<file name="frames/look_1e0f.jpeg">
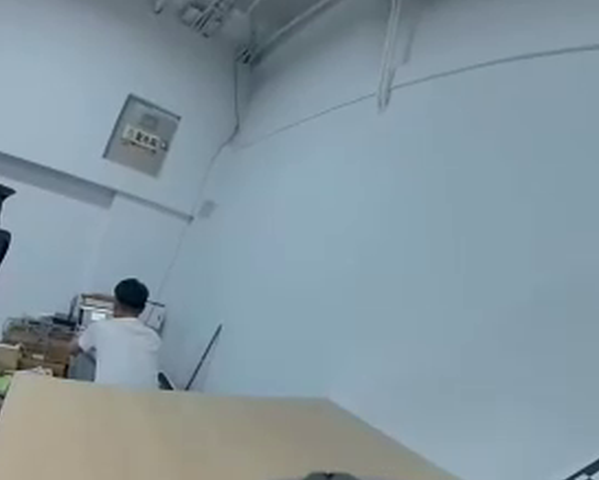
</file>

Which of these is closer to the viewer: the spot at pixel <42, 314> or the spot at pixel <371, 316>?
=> the spot at pixel <371, 316>
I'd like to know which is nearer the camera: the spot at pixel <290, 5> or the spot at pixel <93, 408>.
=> the spot at pixel <93, 408>
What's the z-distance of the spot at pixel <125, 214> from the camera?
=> 2.53 m
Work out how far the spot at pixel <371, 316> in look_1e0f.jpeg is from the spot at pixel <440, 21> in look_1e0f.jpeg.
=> 1.45 m
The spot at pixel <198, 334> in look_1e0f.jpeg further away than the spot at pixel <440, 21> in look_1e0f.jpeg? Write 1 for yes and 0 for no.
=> 1
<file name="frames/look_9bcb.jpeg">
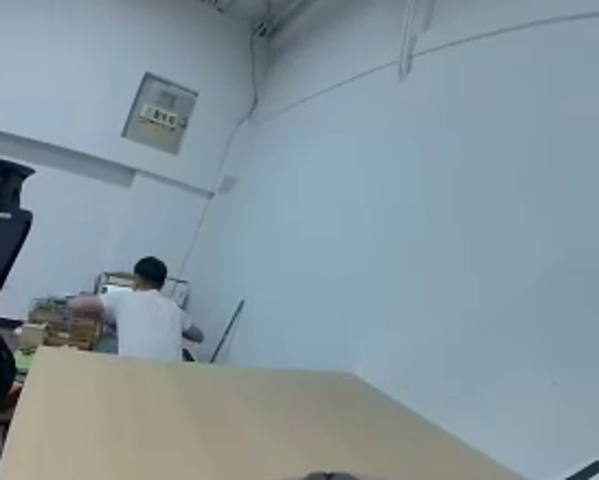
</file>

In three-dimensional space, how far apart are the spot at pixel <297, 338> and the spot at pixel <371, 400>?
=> 0.63 m
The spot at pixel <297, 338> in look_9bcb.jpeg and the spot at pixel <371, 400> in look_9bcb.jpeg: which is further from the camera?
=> the spot at pixel <297, 338> in look_9bcb.jpeg
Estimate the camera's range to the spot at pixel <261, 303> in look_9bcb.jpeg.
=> 1.86 m
